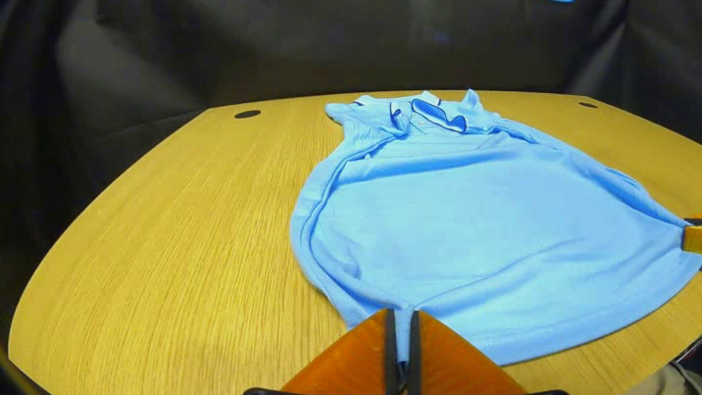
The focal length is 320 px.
Is the shirt at column 466, row 225 more than 20 inches from where the picture was taken?

No.

Could you figure out which of pixel column 351, row 282 and pixel column 415, row 215 is farther away?

Pixel column 415, row 215.

What is the direct line distance between the shirt at column 466, row 225 and the bench at column 172, row 274?

8.8 inches.

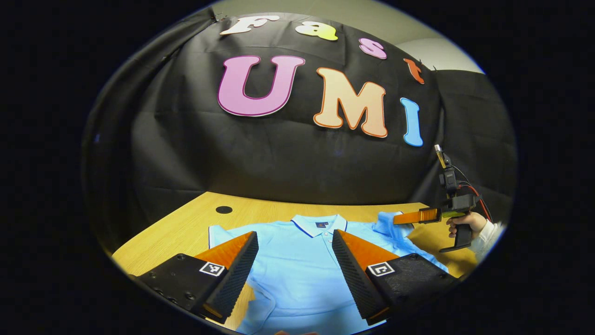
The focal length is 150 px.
Is the wooden table at column 186, row 228 more than 20 inches from where the picture was taken?

No.

Could you figure out which of pixel column 290, row 136 and the light blue polo shirt at column 297, row 265 is farther away?

Pixel column 290, row 136.

What is the direct line distance between the wooden table at column 186, row 228 and the light blue polo shirt at column 297, row 265?

10.7 inches.

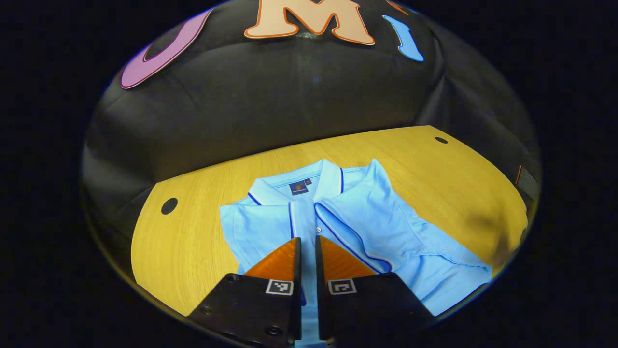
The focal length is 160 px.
Is pixel column 384, row 277 more than 2 inches from where the picture was taken?

Yes.

Could you figure out which of pixel column 327, row 197 and pixel column 318, row 79 is farther away?

Pixel column 318, row 79.

What is the direct line distance between pixel column 384, row 277 and the wooden counter at column 193, row 251?

9.4 inches.

